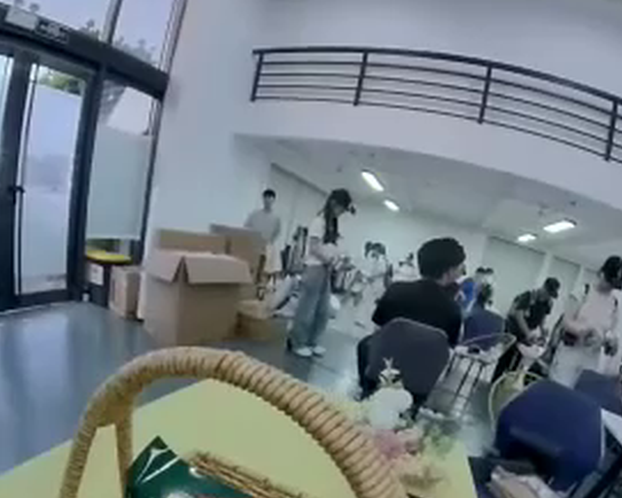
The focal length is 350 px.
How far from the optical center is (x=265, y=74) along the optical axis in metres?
4.88

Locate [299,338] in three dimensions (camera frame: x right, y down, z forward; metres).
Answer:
(-0.101, 0.835, 3.221)

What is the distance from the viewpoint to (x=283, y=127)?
464.8cm

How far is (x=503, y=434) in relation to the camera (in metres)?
1.20

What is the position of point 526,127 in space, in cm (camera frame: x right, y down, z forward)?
(242.4, -148.2, 385.3)

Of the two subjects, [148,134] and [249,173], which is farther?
[249,173]

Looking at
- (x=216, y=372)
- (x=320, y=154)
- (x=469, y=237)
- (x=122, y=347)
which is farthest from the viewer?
(x=469, y=237)

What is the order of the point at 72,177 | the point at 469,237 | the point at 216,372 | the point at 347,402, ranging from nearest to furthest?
the point at 216,372
the point at 347,402
the point at 72,177
the point at 469,237

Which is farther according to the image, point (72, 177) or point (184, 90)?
point (184, 90)

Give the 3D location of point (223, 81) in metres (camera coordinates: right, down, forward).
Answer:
(-1.046, -2.186, 4.444)

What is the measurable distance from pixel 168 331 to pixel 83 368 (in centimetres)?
80.0

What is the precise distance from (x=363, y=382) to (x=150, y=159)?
350.8 centimetres

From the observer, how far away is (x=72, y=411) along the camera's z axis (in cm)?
152.1

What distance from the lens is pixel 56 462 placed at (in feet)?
1.22

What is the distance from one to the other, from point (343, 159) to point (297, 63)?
143.4 cm

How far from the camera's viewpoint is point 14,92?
8.035 feet

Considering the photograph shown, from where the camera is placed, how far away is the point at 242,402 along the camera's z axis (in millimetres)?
709

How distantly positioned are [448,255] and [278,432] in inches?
61.71

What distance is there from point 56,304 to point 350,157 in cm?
409.0

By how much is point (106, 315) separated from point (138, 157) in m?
1.91

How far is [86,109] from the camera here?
313.6cm

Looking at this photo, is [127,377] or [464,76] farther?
[464,76]

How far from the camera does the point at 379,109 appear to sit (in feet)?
13.97
